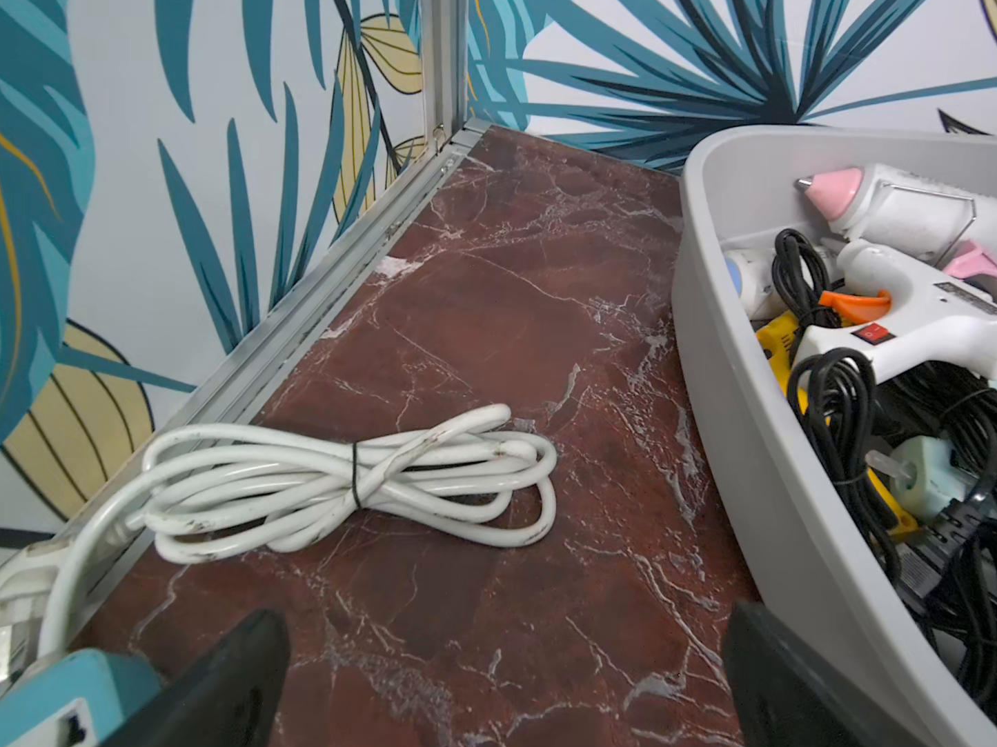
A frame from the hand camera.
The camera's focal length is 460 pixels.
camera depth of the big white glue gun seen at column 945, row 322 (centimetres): 20.3
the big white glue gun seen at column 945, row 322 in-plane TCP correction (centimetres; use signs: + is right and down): 19.3, -1.1
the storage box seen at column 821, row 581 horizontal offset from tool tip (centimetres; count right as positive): 10.1
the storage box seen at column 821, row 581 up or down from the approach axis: down
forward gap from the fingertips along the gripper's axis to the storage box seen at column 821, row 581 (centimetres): 4.0
